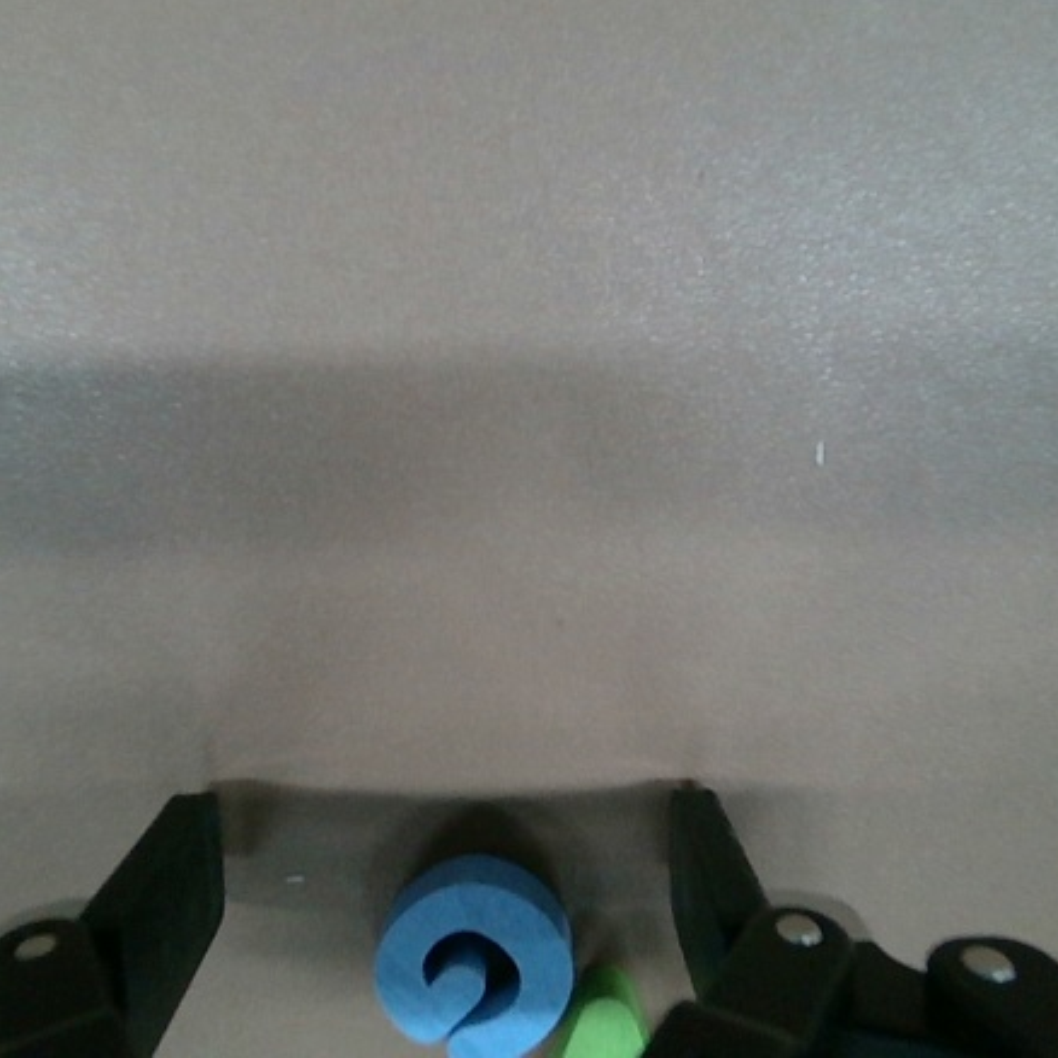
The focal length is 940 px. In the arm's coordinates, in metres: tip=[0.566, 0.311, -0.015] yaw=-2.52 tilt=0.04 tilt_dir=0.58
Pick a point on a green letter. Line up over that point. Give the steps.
Green letter: pixel (602, 1022)
Spot straight below the gripper: (444, 822)
Offset right in the image ≈ 0.026 m
Offset up in the image ≈ -0.026 m
Image right, in the arm's axes = (cos(yaw), sin(yaw)) = (cos(-2.52), sin(-2.52)) = (-0.813, -0.582)
Image up, in the arm's axes = (-sin(yaw), cos(yaw)) = (0.582, -0.813)
Move = offset right × image right + offset up × image up = 0.026 × (-0.813, -0.582) + (-0.026) × (0.582, -0.813) = (-0.036, 0.006) m
Target = tip + move = (0.566, 0.311) + (-0.036, 0.006) = (0.530, 0.317) m
Distance to move = √((-0.036)² + 0.006²) = 0.036 m
Already lined up (within 0.02 m)? 0.036 ≥ 0.02, so no
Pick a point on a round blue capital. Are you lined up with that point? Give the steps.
Round blue capital: pixel (477, 957)
Spot straight below the gripper: (444, 822)
Offset right in the image ≈ 0.006 m
Offset up in the image ≈ -0.015 m
Image right, in the arm's axes = (cos(yaw), sin(yaw)) = (cos(-2.52), sin(-2.52)) = (-0.813, -0.582)
Image up, in the arm's axes = (-sin(yaw), cos(yaw)) = (0.582, -0.813)
Move = offset right × image right + offset up × image up = 0.006 × (-0.813, -0.582) + (-0.015) × (0.582, -0.813) = (-0.014, 0.009) m
Target = tip + move = (0.566, 0.311) + (-0.014, 0.009) = (0.552, 0.320) m
Distance to move = √((-0.014)² + 0.009²) = 0.017 m
Lined up (within 0.02 m)? 0.017 < 0.02, so yes
